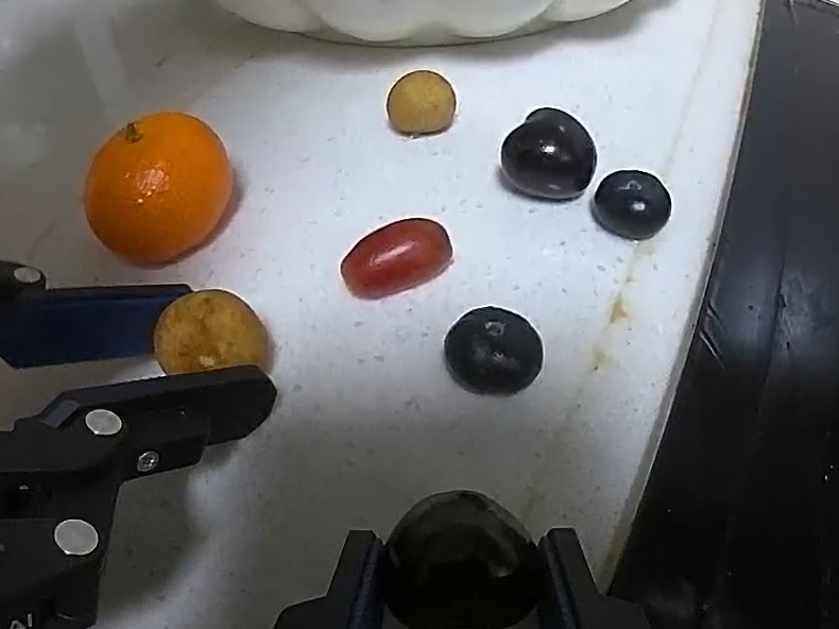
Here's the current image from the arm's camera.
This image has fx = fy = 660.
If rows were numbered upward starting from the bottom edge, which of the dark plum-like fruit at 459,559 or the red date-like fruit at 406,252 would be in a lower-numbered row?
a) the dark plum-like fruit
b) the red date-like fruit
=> a
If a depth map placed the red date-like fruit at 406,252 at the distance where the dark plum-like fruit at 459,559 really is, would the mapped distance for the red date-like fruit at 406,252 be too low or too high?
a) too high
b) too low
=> b
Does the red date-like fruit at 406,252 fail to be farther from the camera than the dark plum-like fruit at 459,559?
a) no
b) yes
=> a
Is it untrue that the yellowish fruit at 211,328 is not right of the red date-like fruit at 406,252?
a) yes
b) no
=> b
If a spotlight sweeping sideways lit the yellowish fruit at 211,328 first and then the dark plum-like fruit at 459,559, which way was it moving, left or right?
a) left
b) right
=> b
